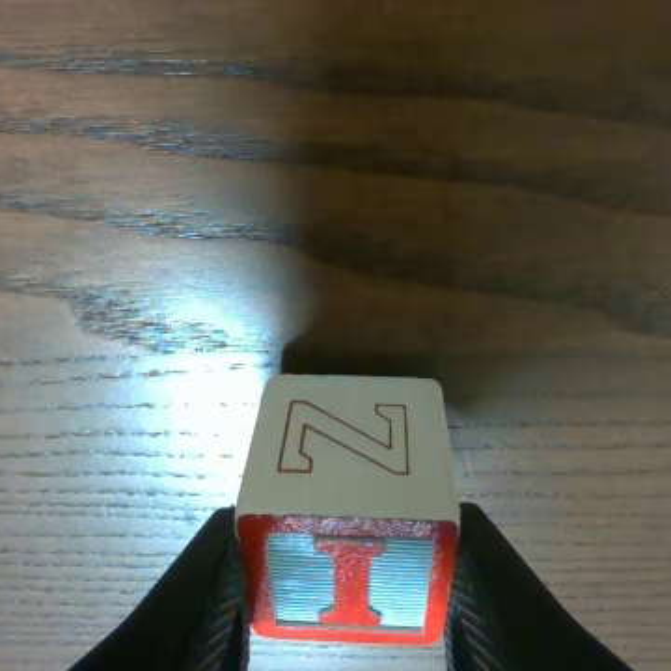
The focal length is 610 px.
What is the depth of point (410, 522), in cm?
7.7
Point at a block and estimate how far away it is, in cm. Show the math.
Position in the image: (349, 500)
Edge pixels: (237, 507), (457, 512)
Span in pixels = √((457 - 237)² + (512 - 507)²) = 220 px
Real span ≈ 2.9 cm
Distance = focal length × real span / span in pixels = 610 × 2.9 / 220 = 8.0 cm
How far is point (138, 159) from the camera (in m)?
0.096
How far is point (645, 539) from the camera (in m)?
0.121
